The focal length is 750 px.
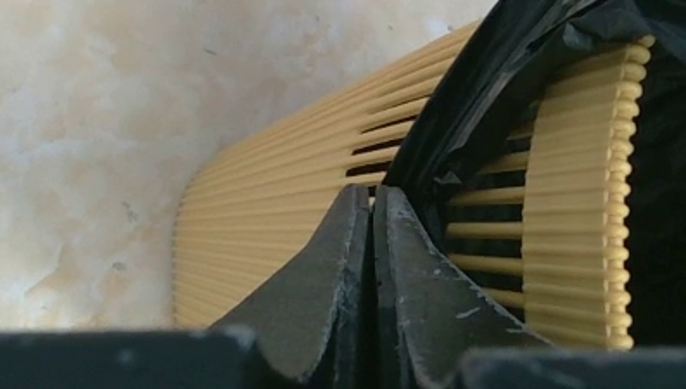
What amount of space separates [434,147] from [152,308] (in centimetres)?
25.9

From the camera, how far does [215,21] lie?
390mm

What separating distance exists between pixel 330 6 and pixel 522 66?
0.302 metres

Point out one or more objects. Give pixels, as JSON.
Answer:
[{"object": "slotted bin", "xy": [284, 196]}]

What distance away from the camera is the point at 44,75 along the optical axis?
351 millimetres

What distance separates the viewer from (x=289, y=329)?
83mm

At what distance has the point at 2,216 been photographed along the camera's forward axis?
0.342m

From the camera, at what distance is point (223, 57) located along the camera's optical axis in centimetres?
39.2

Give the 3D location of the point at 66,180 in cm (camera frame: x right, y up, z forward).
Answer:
(-12.9, 0.7, 35.5)

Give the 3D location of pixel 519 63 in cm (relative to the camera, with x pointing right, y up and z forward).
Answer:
(3.3, 2.4, 13.6)

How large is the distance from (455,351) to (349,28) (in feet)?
1.210

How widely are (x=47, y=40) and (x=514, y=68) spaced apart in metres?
0.280

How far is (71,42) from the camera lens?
1.169 ft

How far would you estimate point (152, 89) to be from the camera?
374 millimetres

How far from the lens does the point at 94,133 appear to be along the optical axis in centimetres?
36.1

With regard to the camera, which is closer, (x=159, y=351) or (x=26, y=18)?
(x=159, y=351)

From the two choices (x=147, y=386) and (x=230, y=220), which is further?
(x=230, y=220)

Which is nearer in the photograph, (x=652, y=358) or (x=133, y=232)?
(x=652, y=358)
